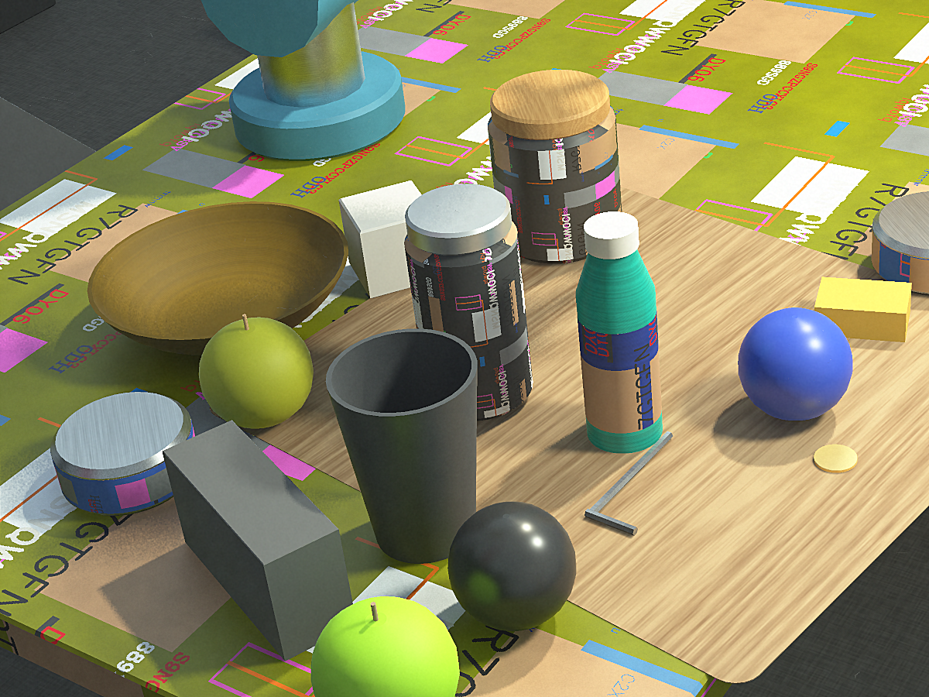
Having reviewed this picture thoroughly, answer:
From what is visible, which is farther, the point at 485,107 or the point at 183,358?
the point at 485,107

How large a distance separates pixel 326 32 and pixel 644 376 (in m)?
0.492

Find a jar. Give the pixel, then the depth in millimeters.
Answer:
(554, 159), 1149 millimeters

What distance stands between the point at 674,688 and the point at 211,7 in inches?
28.09

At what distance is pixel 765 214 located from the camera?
4.030ft

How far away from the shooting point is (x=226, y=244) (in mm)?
1237

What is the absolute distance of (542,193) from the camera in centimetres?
116.5

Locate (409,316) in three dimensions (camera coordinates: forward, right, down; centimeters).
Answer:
(116.6, -3.7, -2.2)

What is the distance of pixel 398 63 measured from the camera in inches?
59.49

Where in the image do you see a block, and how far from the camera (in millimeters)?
(258, 537), 882 millimeters

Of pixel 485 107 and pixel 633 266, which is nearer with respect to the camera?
pixel 633 266

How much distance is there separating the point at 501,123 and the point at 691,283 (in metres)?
0.168

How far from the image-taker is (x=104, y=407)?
1052 millimetres

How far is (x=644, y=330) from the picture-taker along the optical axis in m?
0.973

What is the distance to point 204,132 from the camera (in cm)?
143.9

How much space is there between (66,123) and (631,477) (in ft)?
7.593

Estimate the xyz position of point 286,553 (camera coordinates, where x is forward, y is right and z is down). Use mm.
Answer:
(869, -90, 103)

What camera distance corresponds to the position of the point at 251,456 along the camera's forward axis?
3.085ft

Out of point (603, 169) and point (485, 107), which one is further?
point (485, 107)
